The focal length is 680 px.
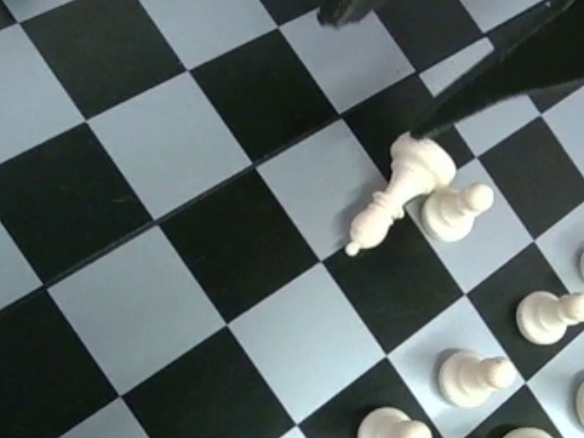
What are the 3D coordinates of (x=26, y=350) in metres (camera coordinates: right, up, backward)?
(-0.063, -0.031, -0.162)

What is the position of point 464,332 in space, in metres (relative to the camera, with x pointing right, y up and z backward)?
(0.050, -0.033, -0.192)

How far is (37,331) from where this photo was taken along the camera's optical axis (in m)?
0.16

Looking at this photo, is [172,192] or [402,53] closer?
[172,192]

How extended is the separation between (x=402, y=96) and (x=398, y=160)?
30 millimetres

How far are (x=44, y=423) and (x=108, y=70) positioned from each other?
93 millimetres

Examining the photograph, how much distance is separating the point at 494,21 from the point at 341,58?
6.0 centimetres

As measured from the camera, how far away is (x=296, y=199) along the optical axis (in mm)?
192

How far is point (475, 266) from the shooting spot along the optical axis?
0.20 m

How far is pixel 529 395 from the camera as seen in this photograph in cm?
19.1

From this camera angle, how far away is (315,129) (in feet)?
0.66

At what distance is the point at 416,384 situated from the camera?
0.601 ft

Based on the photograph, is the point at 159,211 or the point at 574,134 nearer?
the point at 159,211

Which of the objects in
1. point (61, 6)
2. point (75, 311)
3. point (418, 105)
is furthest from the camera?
point (418, 105)

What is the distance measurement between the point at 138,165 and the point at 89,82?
0.03m

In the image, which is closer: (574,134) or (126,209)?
(126,209)

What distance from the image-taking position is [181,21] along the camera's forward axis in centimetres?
20.0

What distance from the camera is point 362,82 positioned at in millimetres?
209

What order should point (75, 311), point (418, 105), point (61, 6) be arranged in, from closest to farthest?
point (75, 311) → point (61, 6) → point (418, 105)

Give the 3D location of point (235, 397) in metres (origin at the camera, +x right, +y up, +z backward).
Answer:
(-0.014, -0.045, -0.170)

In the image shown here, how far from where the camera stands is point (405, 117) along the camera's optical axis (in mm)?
209

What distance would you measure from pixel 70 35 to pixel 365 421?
0.13 meters

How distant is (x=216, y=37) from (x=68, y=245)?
0.240ft
